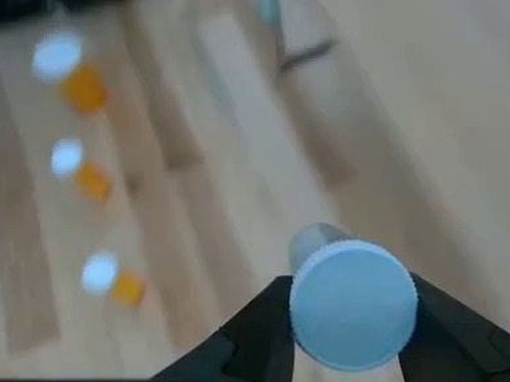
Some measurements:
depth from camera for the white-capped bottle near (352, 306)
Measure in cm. Its depth is about 8.6 cm.
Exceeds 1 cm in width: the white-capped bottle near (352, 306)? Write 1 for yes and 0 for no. 1
